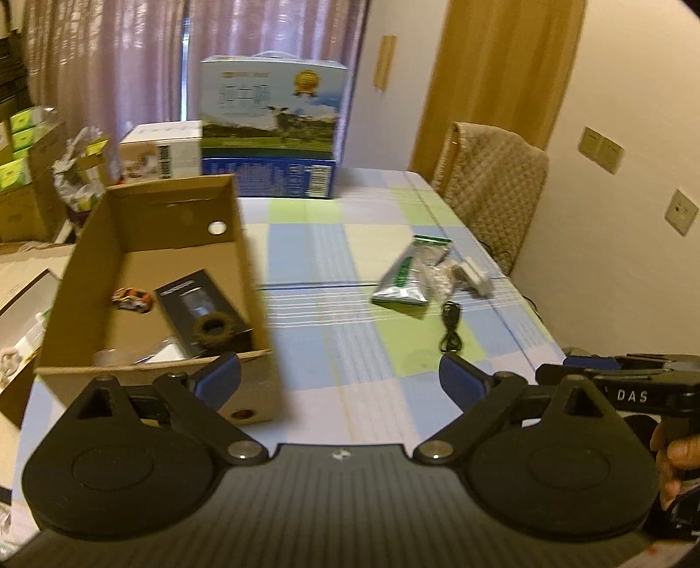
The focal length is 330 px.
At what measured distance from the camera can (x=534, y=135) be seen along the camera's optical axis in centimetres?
89.1

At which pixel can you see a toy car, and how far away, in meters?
(130, 300), 0.385 meters

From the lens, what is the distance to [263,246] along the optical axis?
55.2 centimetres

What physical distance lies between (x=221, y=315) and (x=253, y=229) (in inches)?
10.80

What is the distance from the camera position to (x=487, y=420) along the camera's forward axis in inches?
2.70

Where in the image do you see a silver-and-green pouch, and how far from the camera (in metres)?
(405, 282), 0.494 metres

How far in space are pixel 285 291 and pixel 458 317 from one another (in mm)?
265

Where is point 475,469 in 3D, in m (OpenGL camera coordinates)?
(0.026, -0.037, -0.051)

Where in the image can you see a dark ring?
(215, 330)

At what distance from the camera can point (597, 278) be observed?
30.30 inches

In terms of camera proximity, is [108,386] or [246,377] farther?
[246,377]

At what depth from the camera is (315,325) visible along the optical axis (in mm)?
443

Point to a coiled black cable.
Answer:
(451, 326)

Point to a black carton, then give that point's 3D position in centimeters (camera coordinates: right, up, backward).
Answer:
[186,302], at (-19.0, -3.2, -36.9)

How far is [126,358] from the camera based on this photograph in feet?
1.072

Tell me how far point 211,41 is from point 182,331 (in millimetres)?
1499

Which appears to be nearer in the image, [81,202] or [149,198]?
[149,198]

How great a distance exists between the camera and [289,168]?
0.646 metres

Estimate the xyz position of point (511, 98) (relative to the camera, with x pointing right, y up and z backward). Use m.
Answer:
(0.523, 0.546, -0.794)

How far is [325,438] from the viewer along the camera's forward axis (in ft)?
1.040

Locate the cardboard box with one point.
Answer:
(258, 306)

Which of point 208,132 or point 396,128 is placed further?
point 396,128

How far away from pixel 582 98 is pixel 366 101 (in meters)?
0.887
